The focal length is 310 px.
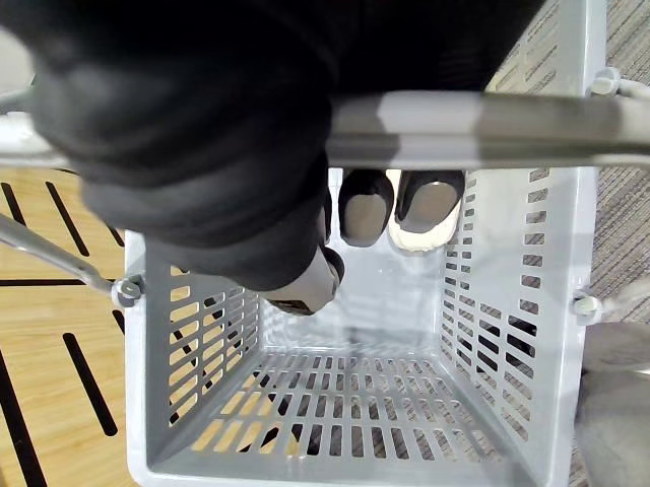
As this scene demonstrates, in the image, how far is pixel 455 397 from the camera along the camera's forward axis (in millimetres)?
271

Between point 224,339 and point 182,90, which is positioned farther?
point 224,339

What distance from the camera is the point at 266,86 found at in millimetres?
43

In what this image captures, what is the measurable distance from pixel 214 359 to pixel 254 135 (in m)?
0.284

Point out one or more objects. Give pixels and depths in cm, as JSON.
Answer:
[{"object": "handle", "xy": [488, 130], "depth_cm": 5.7}, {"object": "basket", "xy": [356, 416], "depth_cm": 25.7}]

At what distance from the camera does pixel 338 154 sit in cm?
6.4

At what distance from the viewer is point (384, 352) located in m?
0.371

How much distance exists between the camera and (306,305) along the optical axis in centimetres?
9.7

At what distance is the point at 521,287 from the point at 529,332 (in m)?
0.030

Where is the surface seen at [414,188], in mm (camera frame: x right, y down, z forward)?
(27, -18, 83)

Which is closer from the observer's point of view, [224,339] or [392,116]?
[392,116]

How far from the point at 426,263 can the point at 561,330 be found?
0.676ft

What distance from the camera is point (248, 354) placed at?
33.8cm

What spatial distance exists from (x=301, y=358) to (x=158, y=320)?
196mm

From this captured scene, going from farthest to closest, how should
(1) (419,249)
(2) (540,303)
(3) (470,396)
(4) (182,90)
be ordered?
(1) (419,249) → (3) (470,396) → (2) (540,303) → (4) (182,90)

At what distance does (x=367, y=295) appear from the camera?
38.0 cm

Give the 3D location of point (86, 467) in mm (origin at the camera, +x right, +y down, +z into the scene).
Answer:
(-248, 230, 326)

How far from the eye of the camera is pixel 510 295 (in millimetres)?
223
